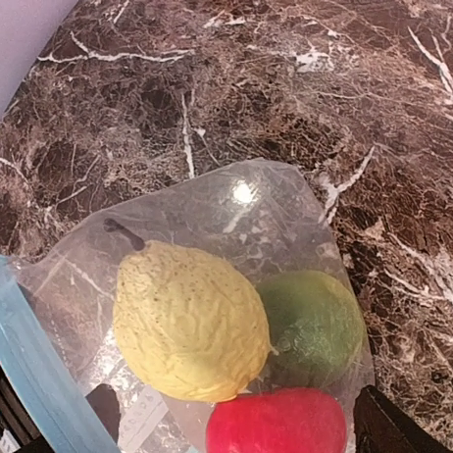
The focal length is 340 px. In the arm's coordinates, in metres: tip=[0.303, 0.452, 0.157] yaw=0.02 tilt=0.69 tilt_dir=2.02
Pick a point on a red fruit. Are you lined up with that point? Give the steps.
Red fruit: at (287, 428)
Going straight down, the gripper lands at: (302, 341)
Error right in the picture ≈ 0.006 m (measured parallel to the ground, though from here the point appears left of the landing spot)
Error up in the picture ≈ -0.027 m
Picture right, in the arm's axes = (cos(yaw), sin(yaw)) = (cos(0.02), sin(0.02)) = (1.000, 0.020)
Picture up, in the arm's axes = (-sin(yaw), cos(yaw)) = (-0.020, 1.000)
Move = error right × picture right + error up × picture up = 0.006 × (1.000, 0.020) + (-0.027) × (-0.020, 1.000) = (0.007, -0.027) m
Target = tip + move = (0.303, 0.452) + (0.007, -0.027) = (0.310, 0.425) m
Distance to move = √(0.007² + (-0.027)²) = 0.028 m
Lined up (within 0.02 m)? 0.028 ≥ 0.02, so no
